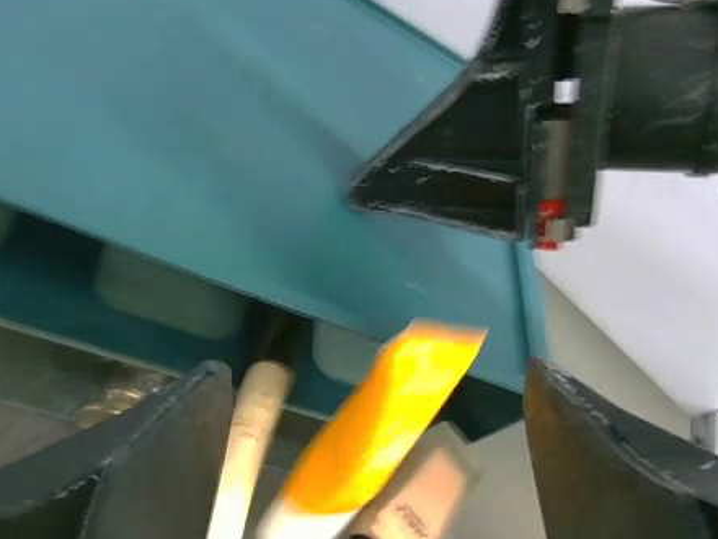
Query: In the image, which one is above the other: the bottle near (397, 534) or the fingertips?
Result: the fingertips
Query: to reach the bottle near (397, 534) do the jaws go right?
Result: yes
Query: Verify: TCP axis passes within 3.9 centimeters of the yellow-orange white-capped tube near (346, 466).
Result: no
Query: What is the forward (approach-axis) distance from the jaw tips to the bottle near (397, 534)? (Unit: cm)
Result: approx. 1.2 centimeters
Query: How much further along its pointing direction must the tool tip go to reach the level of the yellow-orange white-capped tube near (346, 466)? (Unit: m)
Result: approx. 0.020 meters
